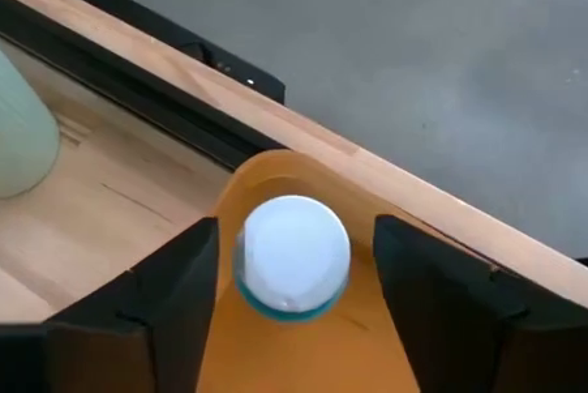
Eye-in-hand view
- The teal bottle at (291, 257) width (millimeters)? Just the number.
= 26
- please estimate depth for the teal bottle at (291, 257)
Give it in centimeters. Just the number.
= 9.5
